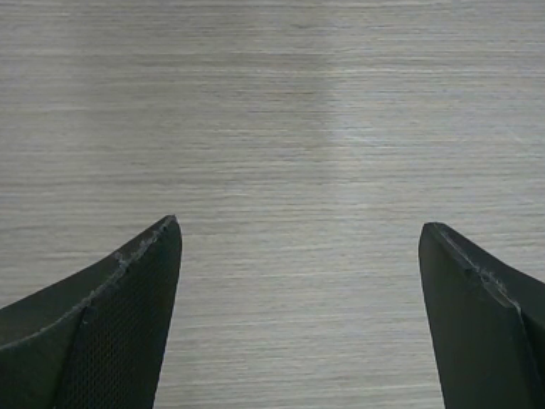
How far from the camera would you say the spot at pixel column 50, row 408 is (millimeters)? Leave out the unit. 76
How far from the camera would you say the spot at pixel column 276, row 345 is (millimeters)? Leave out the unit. 345
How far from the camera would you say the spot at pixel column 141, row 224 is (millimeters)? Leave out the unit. 326
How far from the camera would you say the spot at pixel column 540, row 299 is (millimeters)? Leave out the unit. 89
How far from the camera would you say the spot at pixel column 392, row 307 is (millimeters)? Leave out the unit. 340
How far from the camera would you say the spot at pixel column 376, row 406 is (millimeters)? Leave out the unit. 356
